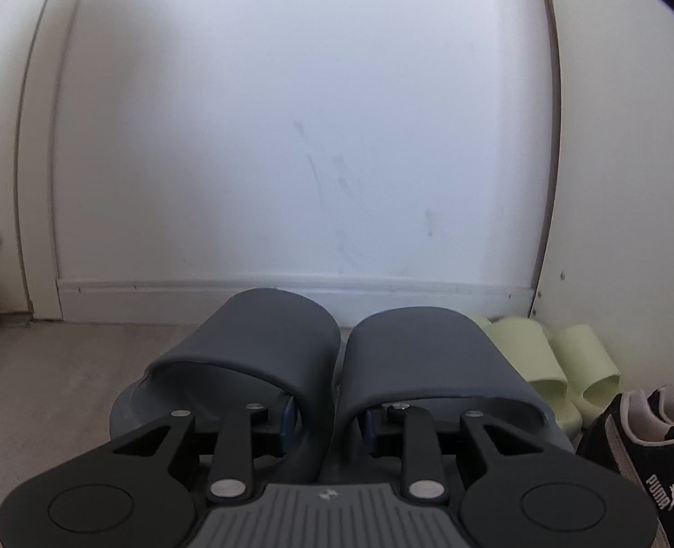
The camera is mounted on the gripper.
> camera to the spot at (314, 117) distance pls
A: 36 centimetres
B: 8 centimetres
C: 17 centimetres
A
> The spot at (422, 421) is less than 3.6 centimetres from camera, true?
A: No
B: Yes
A
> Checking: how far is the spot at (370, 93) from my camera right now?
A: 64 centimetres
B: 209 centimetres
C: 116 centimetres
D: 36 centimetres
D
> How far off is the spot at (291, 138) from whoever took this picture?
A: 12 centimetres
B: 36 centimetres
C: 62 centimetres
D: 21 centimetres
B
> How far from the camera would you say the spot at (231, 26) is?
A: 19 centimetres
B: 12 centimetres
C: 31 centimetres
C
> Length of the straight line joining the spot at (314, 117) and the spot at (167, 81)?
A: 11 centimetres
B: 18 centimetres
B
